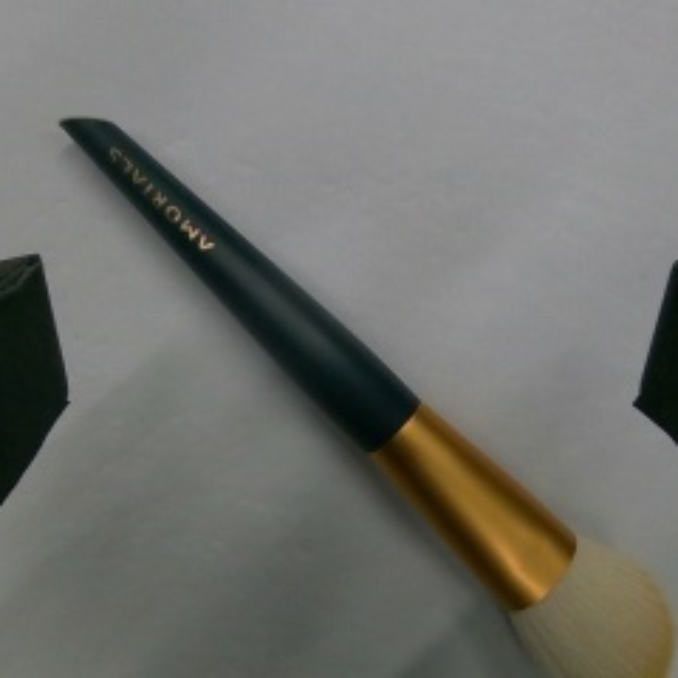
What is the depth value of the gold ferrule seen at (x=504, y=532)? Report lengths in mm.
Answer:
Roughly 129 millimeters.
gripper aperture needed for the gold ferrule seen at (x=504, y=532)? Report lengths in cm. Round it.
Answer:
Roughly 2 centimeters.
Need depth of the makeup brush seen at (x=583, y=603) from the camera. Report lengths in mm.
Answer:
Roughly 127 millimeters.
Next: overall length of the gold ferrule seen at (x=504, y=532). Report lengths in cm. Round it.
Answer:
Roughly 5 centimeters.
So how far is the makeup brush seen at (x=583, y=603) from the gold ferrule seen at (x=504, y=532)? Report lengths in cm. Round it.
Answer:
Roughly 2 centimeters.
